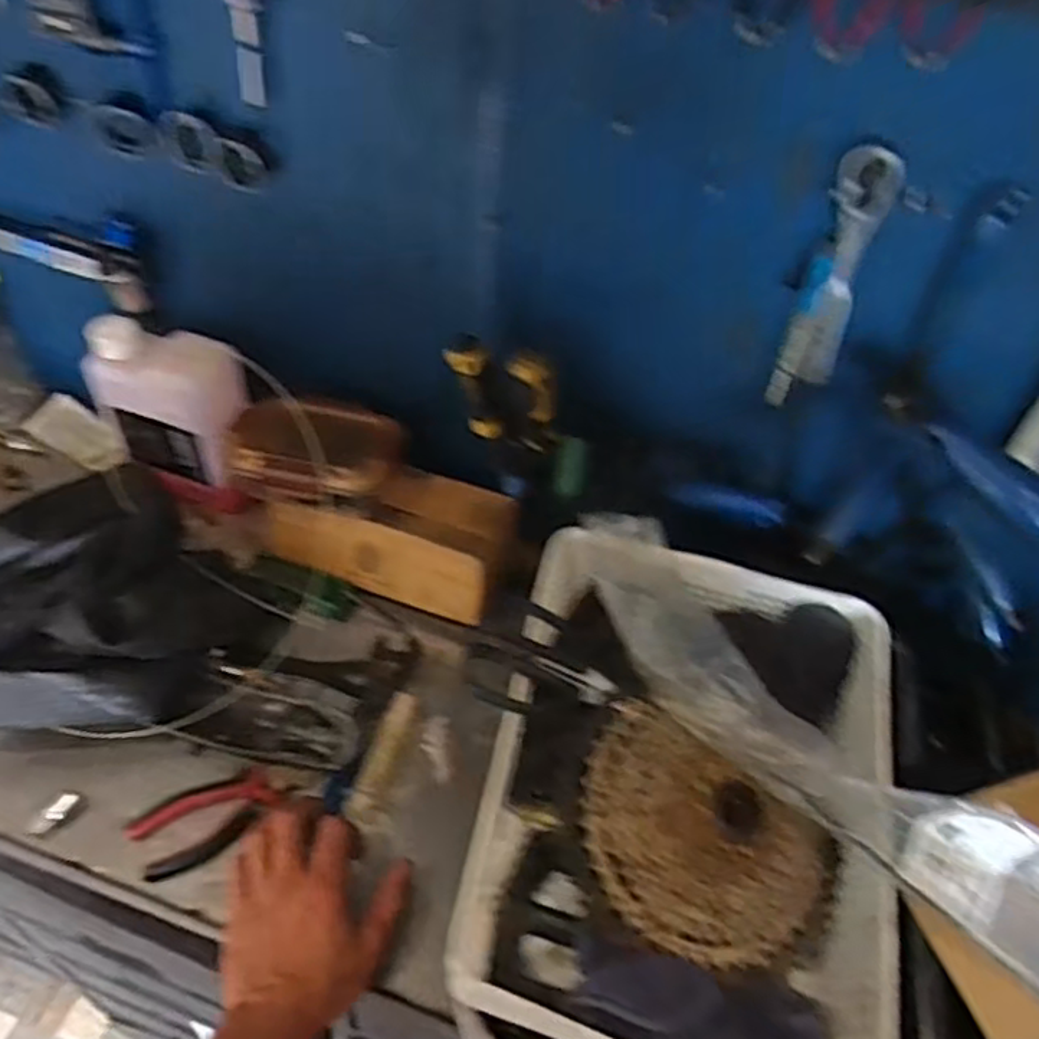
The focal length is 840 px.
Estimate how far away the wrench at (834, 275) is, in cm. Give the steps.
Edges: (867, 143), (782, 405)
Real span across the view ≈ 18.8 cm
Apparent span = √((867 − 782)² + (405 − 143)²) = 275 px
Distance from the camera = focal length × real span ÷ apparent span = 840 × 18.8 ÷ 275 = 57.4 cm
